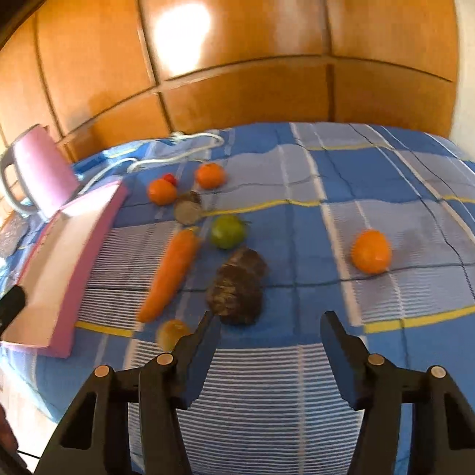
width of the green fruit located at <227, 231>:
0.034 m.
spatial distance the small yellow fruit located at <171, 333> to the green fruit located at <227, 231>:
0.098 m.
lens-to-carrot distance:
0.175 m.
